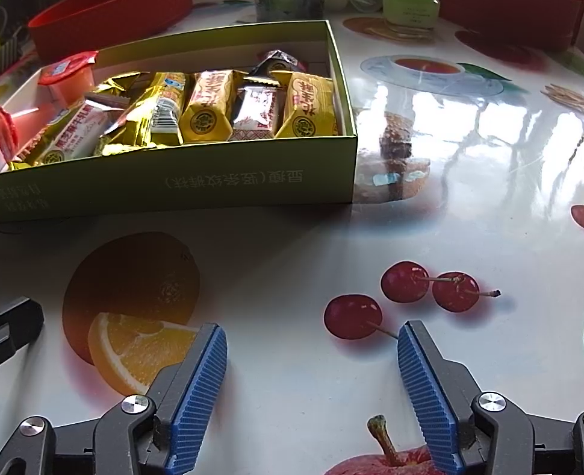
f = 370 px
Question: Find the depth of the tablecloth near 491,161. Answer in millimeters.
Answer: The depth is 181 millimeters.

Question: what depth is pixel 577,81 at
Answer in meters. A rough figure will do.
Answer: The depth is 0.26 meters.

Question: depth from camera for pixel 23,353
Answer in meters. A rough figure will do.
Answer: I'd say 0.13 meters.

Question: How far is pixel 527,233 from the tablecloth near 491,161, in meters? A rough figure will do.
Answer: I'd say 0.05 meters.

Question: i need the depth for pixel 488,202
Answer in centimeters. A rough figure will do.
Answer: Roughly 16 centimeters from the viewpoint.

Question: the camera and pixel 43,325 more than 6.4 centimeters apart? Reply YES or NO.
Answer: YES

